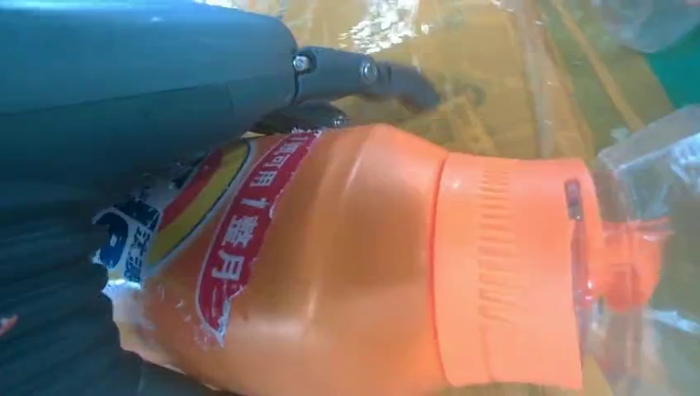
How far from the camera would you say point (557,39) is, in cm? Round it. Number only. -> 15
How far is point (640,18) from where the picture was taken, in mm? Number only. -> 136
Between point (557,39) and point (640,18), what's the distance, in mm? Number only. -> 28
